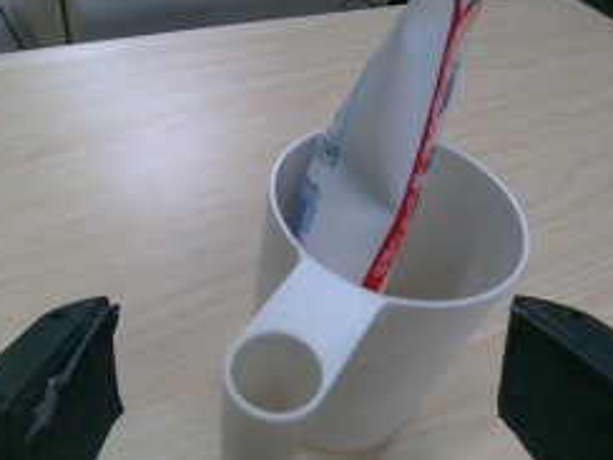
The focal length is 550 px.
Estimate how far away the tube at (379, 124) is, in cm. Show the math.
True size ≈ 2.8 cm
Endpoints: (339, 109), (434, 145)
Size in the image = √((434 − 339)² + (145 − 109)²) = 102 px
Depth = focal length × true size / size in the image = 550 × 2.8 / 102 = 15.1 cm
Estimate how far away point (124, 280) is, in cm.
24.9
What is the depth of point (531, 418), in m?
0.089
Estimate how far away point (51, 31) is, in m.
1.323
